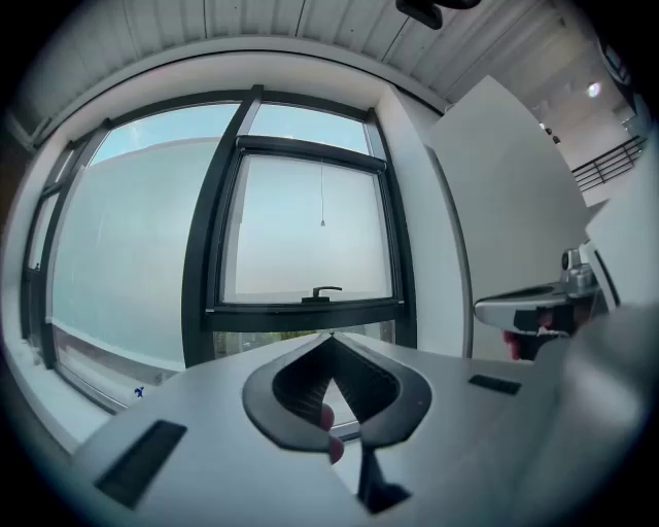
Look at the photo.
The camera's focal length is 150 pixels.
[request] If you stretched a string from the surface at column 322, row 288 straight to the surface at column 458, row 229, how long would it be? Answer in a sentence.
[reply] Measured in 3D, the distance from the surface at column 322, row 288 to the surface at column 458, row 229 is 61.2 cm.
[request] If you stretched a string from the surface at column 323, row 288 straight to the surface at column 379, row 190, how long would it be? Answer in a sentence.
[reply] Measured in 3D, the distance from the surface at column 323, row 288 to the surface at column 379, row 190 is 66.0 cm.
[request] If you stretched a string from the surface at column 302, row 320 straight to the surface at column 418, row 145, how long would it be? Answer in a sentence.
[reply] Measured in 3D, the distance from the surface at column 302, row 320 to the surface at column 418, row 145 is 100.2 cm.
